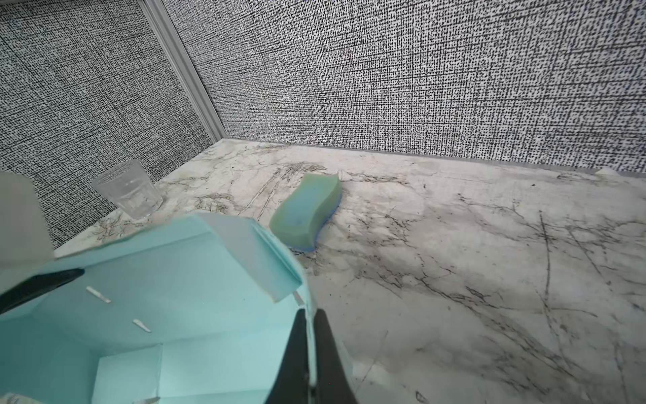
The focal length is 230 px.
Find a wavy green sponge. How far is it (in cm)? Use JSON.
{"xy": [307, 209], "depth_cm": 28.5}
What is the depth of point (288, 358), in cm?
6.8
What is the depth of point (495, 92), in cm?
29.5
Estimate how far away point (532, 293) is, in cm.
18.2
